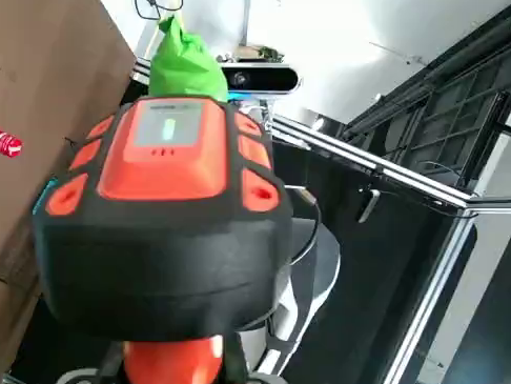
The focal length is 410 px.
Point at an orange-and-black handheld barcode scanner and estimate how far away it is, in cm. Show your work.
Pixel: (164, 225)
Edges: (73, 326), (291, 207)
Span in the image = sqrt((291 - 73)**2 + (326 - 207)**2) = 248 px
Actual span ~ 5.9 cm
Distance from the camera = focal length * actual span / span in the image = 410 * 5.9 / 248 = 9.8 cm
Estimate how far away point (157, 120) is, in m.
0.13
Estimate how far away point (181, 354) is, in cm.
11.3
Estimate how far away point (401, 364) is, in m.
1.23
